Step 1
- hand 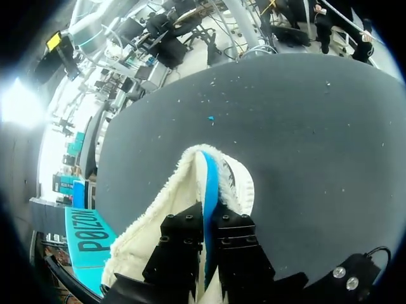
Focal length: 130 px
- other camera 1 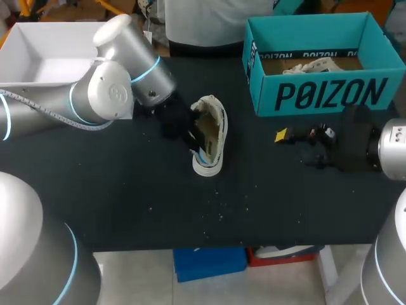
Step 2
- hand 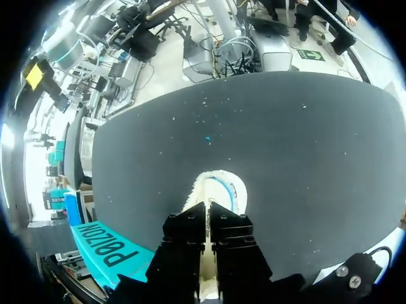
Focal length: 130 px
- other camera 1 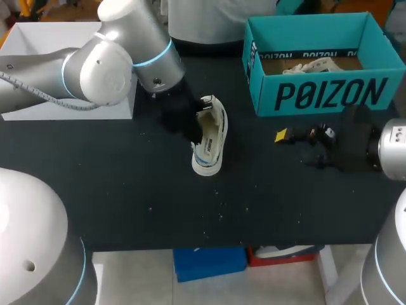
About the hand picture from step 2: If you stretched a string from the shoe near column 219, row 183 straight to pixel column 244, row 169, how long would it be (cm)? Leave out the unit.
5.4
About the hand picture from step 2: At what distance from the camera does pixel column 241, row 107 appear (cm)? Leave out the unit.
20.3
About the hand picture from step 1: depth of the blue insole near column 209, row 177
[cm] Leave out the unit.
10.0
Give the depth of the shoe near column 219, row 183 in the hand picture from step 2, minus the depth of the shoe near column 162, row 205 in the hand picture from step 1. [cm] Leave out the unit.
5.2
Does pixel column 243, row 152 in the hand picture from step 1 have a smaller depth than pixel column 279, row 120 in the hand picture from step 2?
Yes.
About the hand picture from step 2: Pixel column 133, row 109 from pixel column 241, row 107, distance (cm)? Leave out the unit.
29.6
